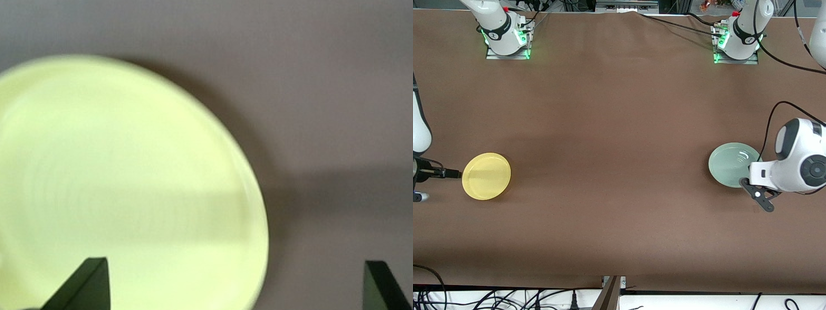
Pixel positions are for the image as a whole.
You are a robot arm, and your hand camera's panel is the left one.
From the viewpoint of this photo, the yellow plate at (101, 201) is 24 cm away.
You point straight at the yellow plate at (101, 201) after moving 8 cm left and 0 cm up.
